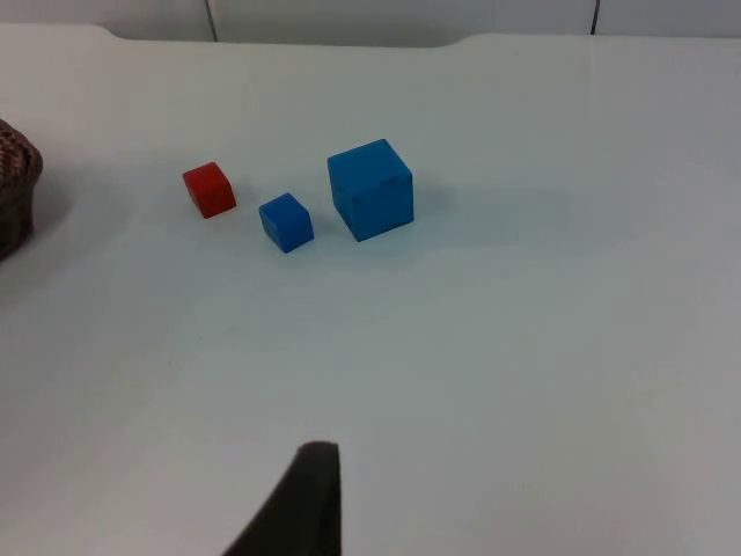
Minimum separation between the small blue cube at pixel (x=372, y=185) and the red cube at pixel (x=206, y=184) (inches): 3.3
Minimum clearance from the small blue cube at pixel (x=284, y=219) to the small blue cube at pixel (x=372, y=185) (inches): 0.9
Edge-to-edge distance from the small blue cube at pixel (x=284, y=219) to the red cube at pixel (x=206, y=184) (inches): 1.8
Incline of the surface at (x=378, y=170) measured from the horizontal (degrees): 0
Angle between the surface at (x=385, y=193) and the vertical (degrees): 0
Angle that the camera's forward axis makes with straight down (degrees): 42
